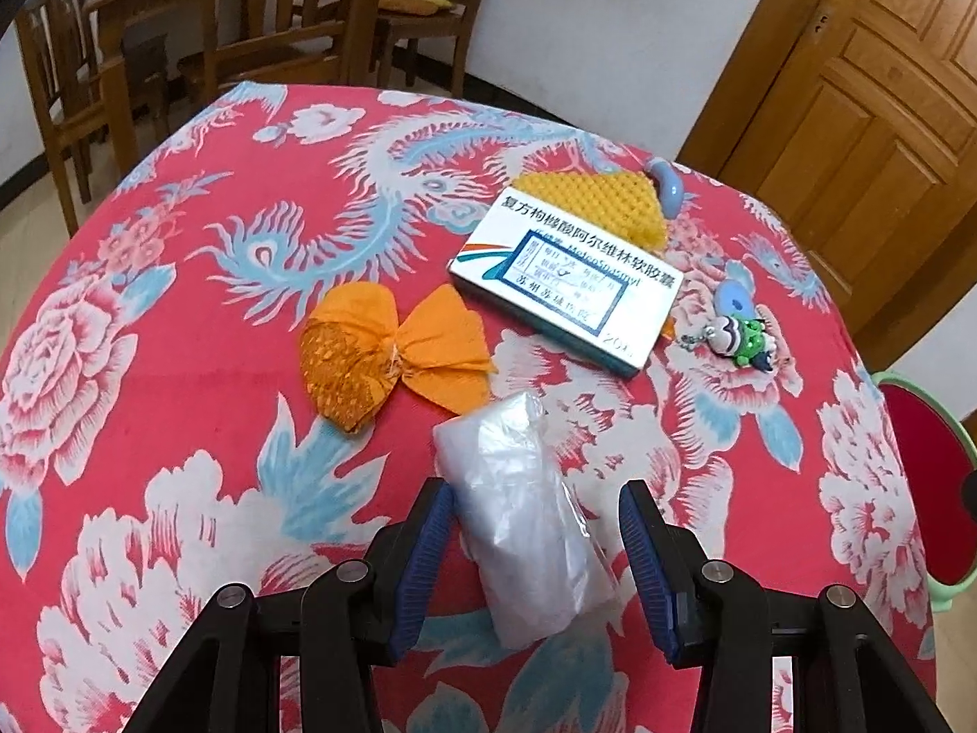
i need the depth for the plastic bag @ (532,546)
112 mm
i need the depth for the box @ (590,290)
170 mm
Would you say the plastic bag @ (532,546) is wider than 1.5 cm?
yep
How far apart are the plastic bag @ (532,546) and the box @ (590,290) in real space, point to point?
103 mm
